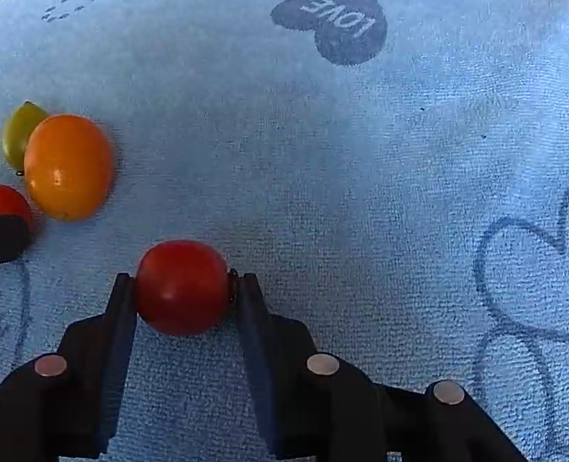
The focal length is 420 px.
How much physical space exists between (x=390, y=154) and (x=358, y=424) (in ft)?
0.353

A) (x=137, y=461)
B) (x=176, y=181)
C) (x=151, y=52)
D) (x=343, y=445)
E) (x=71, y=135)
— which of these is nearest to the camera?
(x=343, y=445)

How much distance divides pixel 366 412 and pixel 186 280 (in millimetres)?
60

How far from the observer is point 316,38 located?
194 millimetres

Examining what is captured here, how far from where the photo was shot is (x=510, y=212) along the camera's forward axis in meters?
0.135

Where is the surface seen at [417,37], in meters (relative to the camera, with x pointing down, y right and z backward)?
(-0.092, 0.071, -0.186)

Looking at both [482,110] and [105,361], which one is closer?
[105,361]

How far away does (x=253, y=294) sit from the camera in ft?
0.366

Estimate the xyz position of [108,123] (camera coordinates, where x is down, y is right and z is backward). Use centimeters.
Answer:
(-5.0, -8.1, -17.7)

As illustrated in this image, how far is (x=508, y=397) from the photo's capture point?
106 mm

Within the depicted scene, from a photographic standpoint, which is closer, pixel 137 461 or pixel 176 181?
pixel 137 461

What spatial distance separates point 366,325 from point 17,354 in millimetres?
119

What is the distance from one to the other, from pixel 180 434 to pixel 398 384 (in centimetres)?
6.4

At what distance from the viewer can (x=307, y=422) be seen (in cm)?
7.5

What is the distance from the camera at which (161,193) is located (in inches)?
6.07

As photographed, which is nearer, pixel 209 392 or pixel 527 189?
pixel 209 392

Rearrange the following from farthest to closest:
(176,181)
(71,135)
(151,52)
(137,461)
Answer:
(151,52) → (176,181) → (71,135) → (137,461)

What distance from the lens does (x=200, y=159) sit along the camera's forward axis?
161 mm

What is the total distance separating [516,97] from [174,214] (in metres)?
0.153

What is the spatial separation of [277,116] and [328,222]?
0.055m

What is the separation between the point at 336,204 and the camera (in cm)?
14.5

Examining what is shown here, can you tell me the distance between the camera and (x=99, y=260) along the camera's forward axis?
5.56 inches

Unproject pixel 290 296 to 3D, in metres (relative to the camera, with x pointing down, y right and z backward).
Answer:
(0.020, 0.002, -0.130)
